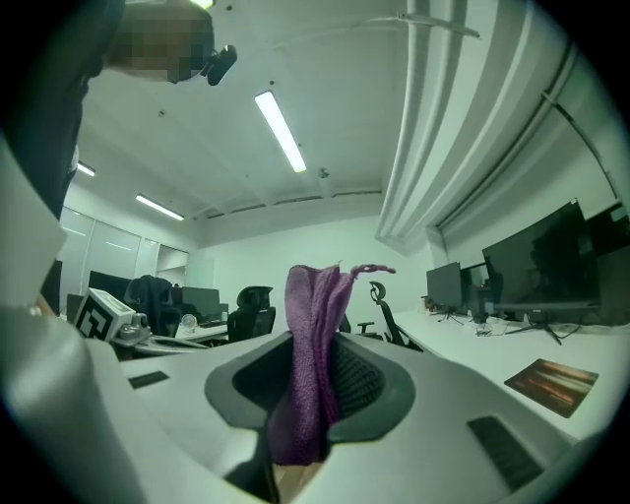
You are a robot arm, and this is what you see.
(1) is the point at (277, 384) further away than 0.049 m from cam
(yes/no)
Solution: Yes.
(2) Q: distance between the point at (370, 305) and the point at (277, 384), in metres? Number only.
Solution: 2.46
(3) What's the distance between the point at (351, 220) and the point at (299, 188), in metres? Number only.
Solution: 1.34
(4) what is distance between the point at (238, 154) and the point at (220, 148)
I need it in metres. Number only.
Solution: 0.31
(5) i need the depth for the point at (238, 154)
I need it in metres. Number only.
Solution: 2.02
